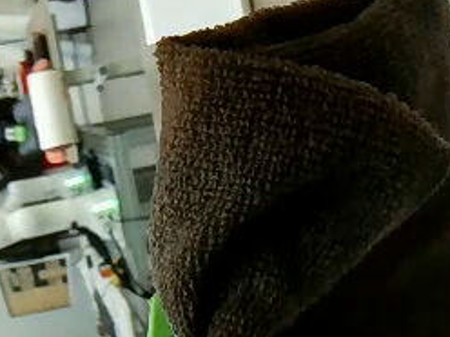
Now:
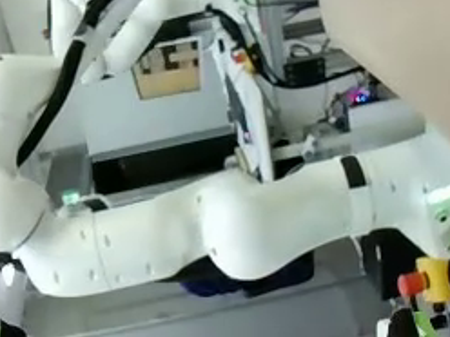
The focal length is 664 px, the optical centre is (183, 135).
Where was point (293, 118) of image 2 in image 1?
hidden
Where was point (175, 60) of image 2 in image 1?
[44, 277]
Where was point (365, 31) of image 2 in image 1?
hidden
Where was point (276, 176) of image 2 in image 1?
out of view
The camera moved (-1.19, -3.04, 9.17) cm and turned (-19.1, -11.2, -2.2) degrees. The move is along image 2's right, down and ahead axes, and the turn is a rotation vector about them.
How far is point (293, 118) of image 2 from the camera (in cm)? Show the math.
Match in image 1: hidden, so can't triangulate
Estimated depth: about 254.9 cm
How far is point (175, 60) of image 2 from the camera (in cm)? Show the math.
Match in image 1: (44, 277)
Lens distortion: too large to triangulate
Estimated depth: about 329.4 cm
